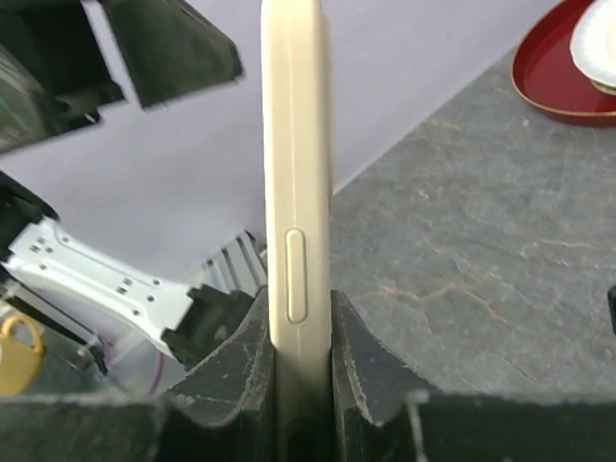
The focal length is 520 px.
How far away does pixel [545, 304] sit from the point where this was shot? Approximately 454 mm.
Tell me the distance from the camera to pixel [566, 12]. It's 697 mm away.
Length of the straight line joining pixel [446, 107] and pixel [366, 240]? 244 mm
Find the depth of pixel [395, 252]. About 604 mm from the camera.
Say which is more distant from the camera: pixel [459, 267] or pixel [366, 240]. I think pixel [366, 240].
What's the spatial distance between pixel [545, 304] and pixel [395, 252]? Best guess: 190 mm.
In this picture, how far from the camera is pixel [446, 107]? 736 mm, roughly.
